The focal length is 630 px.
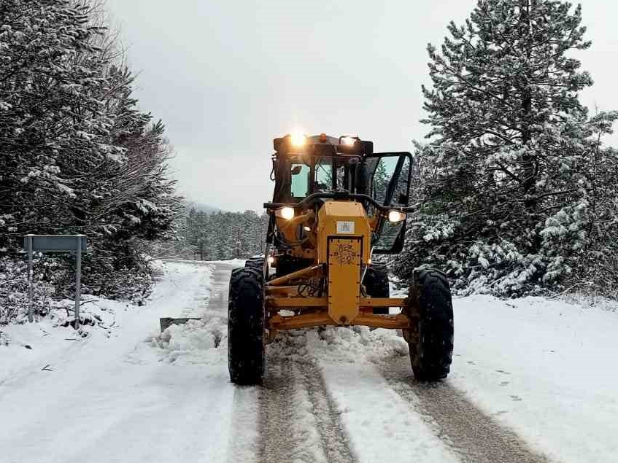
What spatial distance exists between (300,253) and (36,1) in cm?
903

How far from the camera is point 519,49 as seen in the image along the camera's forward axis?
15.6 metres

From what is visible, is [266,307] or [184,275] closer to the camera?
[266,307]

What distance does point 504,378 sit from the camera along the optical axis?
6.25 m

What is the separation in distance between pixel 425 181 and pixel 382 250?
30.5 feet

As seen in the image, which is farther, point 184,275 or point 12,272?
point 184,275

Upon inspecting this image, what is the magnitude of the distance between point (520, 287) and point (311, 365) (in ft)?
30.2

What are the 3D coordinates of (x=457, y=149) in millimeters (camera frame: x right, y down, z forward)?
(3802, -2084, 15641)

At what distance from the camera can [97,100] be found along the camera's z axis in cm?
1395

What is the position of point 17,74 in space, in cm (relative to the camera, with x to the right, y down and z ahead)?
(-542, -297, 1280)

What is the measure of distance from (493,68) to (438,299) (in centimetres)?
1105

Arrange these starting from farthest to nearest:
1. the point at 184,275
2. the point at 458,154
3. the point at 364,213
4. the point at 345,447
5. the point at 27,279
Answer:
1. the point at 184,275
2. the point at 458,154
3. the point at 27,279
4. the point at 364,213
5. the point at 345,447

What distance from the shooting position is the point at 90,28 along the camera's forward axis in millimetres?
13422

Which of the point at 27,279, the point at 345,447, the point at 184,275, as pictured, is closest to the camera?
the point at 345,447

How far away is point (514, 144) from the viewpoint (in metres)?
15.5

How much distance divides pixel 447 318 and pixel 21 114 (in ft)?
33.9

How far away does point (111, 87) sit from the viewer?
18574 mm

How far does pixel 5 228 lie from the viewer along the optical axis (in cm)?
1341

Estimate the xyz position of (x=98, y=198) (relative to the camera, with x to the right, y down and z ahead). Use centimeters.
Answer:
(-501, -78, 1604)

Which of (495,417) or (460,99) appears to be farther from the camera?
(460,99)

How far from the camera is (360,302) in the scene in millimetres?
6443

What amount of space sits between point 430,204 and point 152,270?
1179 centimetres

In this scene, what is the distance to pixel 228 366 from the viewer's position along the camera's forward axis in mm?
6538
